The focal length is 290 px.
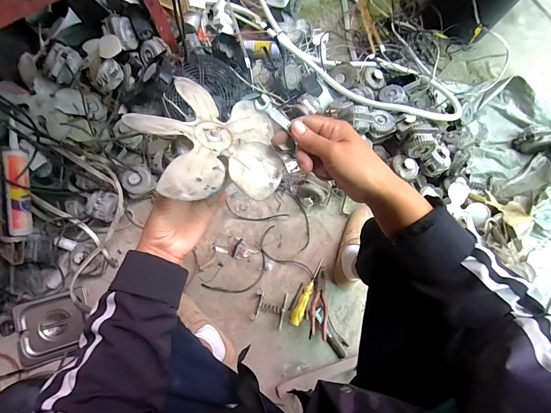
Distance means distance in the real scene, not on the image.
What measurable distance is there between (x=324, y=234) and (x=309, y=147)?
0.569m

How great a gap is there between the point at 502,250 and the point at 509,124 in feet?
1.575

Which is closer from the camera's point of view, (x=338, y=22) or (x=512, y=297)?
(x=512, y=297)

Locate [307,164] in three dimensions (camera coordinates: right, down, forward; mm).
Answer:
(35, -47, 318)

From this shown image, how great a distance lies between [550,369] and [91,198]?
88.7 centimetres

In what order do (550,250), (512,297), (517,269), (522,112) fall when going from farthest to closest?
1. (522,112)
2. (550,250)
3. (517,269)
4. (512,297)

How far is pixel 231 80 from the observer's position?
872 millimetres

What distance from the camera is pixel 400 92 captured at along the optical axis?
0.884m

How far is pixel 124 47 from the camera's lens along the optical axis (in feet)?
2.622

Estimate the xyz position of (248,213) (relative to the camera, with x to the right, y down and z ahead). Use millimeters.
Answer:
(-82, 23, 876)

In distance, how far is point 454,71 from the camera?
1000 millimetres

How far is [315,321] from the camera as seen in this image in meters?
0.783

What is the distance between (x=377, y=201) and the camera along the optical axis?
310 millimetres

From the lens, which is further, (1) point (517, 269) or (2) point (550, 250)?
(2) point (550, 250)

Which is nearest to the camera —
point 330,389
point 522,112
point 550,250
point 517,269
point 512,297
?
point 330,389

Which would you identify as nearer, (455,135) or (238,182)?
(238,182)

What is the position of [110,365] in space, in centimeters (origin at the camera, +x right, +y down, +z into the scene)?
(-16.6, 16.0, 28.7)

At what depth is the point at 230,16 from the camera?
0.887m

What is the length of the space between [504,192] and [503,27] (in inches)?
28.38

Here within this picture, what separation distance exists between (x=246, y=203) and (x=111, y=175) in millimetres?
370

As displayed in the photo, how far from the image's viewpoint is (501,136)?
0.934 meters

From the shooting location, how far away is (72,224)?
75.6cm

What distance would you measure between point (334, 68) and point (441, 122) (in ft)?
1.200
